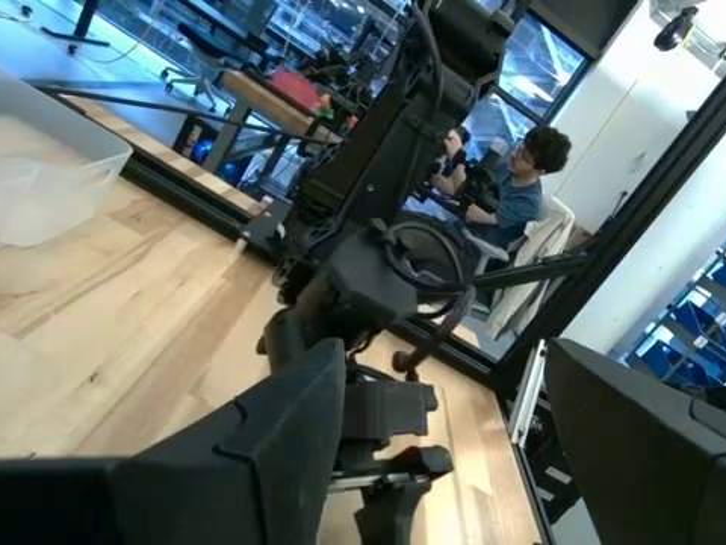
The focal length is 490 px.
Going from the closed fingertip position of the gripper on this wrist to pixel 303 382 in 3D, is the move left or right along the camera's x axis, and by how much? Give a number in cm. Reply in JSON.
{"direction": "left", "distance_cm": 3.0}

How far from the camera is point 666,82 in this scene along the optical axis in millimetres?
3805

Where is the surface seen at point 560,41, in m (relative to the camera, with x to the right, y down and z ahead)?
(1.685, -1.972, 4.040)

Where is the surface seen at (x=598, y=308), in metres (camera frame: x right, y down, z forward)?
(1.862, 0.281, 3.717)

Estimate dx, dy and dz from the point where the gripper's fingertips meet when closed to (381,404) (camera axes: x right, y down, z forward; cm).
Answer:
(-0.9, 5.7, 17.8)

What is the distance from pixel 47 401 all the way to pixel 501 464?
442 millimetres

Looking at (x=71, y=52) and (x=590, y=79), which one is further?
(x=590, y=79)

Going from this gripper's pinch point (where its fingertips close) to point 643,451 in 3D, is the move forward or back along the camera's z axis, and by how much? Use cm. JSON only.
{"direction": "back", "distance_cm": 4.1}

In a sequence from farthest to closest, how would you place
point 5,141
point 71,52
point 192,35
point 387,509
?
1. point 192,35
2. point 71,52
3. point 5,141
4. point 387,509

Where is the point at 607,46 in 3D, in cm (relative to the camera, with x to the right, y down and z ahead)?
(204.7, -189.9, 392.7)

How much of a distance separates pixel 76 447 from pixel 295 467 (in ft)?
0.963

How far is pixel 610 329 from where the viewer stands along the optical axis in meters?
3.784

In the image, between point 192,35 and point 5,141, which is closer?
point 5,141

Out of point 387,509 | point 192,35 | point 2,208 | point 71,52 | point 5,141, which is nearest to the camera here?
point 387,509

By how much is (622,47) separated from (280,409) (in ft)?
15.637

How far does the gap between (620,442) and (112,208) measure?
0.589 metres

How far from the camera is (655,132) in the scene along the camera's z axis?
388.0cm

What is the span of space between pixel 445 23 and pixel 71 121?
407mm

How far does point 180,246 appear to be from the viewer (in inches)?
22.58

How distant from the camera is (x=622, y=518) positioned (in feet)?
0.242

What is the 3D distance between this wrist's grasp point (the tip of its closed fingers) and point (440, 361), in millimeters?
605

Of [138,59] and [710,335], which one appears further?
[138,59]

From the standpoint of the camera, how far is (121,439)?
0.325 m

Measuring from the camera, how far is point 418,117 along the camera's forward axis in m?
0.368

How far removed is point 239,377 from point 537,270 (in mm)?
407

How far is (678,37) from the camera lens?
11.683 feet

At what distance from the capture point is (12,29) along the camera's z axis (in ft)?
10.868
